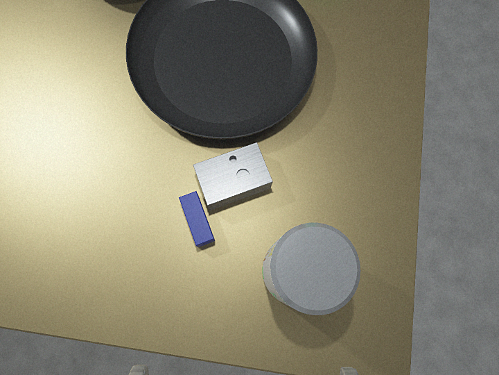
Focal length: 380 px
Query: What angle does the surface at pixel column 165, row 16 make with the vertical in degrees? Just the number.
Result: 65
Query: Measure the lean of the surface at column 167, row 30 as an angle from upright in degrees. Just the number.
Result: 89
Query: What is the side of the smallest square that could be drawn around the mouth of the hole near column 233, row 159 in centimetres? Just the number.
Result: 0.8
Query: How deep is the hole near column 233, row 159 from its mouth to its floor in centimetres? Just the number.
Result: 1.0
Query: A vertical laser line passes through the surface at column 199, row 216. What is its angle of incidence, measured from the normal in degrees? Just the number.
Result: 0
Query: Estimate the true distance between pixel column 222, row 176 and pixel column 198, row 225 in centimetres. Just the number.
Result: 5.7
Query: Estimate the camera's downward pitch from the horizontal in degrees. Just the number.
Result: 76
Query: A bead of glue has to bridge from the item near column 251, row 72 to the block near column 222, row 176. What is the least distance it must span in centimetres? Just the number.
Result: 1.2
